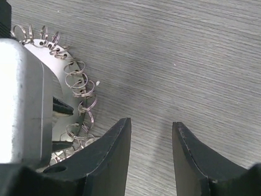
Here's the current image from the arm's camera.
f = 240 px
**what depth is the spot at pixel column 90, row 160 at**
8.7 centimetres

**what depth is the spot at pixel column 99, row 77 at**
25.8 centimetres

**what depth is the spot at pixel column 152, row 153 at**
23.5 centimetres

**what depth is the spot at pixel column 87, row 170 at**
7.6 centimetres

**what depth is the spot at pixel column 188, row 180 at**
8.0 centimetres

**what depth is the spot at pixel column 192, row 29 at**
23.5 centimetres

